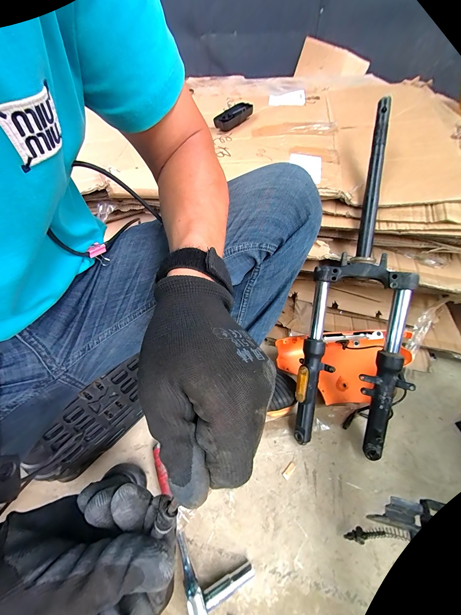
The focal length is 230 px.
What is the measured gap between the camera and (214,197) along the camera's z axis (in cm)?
22.6

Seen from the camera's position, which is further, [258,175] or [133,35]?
[258,175]

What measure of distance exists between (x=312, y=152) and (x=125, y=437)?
746 mm

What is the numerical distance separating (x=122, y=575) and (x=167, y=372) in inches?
4.44

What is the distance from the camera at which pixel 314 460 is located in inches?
18.02

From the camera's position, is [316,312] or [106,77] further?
[316,312]

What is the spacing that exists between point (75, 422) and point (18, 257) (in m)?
0.344

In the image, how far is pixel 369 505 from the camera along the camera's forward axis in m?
0.412

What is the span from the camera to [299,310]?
644mm

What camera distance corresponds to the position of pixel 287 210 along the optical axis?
0.902 ft

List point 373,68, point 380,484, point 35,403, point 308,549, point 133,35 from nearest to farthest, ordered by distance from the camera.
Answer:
point 133,35 → point 35,403 → point 308,549 → point 380,484 → point 373,68

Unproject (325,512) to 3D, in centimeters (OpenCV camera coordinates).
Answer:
(17.1, 36.9, 40.9)

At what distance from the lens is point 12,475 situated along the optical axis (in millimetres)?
165

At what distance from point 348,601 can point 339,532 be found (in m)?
0.075

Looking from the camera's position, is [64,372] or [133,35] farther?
[64,372]

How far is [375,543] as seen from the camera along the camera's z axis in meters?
0.380

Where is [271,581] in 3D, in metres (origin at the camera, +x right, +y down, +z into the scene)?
(0.064, 0.432, 0.358)

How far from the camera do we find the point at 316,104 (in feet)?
1.947

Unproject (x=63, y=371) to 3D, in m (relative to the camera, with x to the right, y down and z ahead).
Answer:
(-0.201, 0.077, 0.273)

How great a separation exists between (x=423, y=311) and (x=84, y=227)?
69.5 cm

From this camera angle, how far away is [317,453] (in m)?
0.464

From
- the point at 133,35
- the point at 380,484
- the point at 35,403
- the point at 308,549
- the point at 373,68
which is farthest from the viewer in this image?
the point at 373,68

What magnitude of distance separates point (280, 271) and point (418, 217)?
33.7 cm
